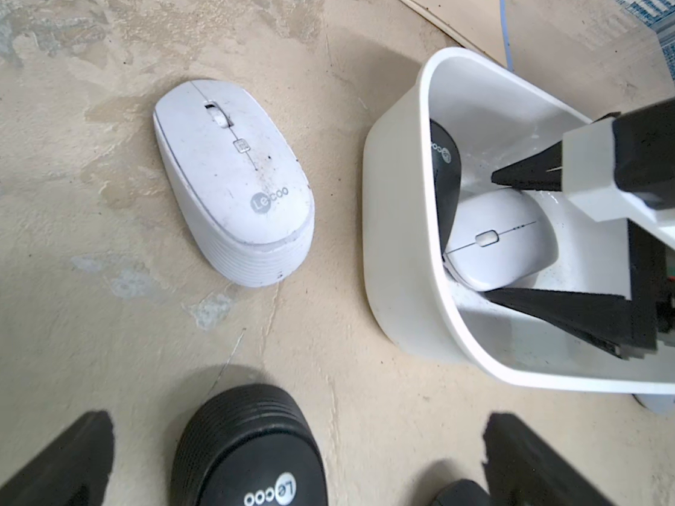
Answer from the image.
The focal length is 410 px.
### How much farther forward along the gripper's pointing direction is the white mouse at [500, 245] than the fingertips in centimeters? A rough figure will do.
15 centimeters

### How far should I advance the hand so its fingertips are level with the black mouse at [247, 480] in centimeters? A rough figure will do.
2 centimeters

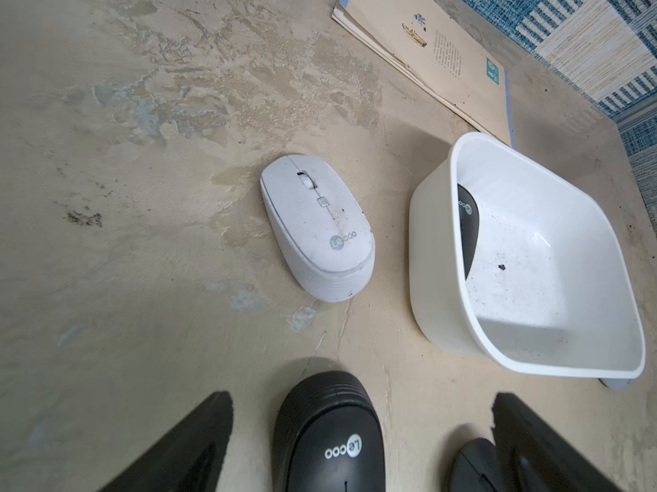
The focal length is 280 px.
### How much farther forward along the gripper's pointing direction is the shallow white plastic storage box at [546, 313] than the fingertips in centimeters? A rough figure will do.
18 centimeters

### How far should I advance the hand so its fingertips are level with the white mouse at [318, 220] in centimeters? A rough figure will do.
10 centimeters

